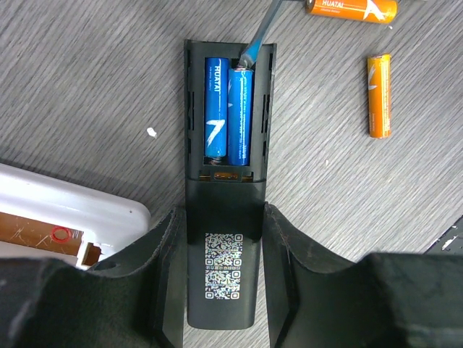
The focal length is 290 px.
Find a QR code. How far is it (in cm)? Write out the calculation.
Location: (224, 248)
Edges: (205, 266), (240, 267)
Span in pixels = sqrt((240 - 205)^2 + (267 - 266)^2) = 35 px
Physical span: about 1.8 cm
Depth = focal length * physical span / span in pixels = 290 * 1.8 / 35 = 14.9 cm
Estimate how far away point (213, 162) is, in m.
0.13
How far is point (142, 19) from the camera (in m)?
0.12
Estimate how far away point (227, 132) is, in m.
0.13
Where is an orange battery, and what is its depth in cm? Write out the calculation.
Location: (377, 11)
Edges: (307, 11), (396, 11)
Span in pixels = 396 - 307 = 89 px
Physical span: about 4.4 cm
Depth = focal length * physical span / span in pixels = 290 * 4.4 / 89 = 14.3 cm
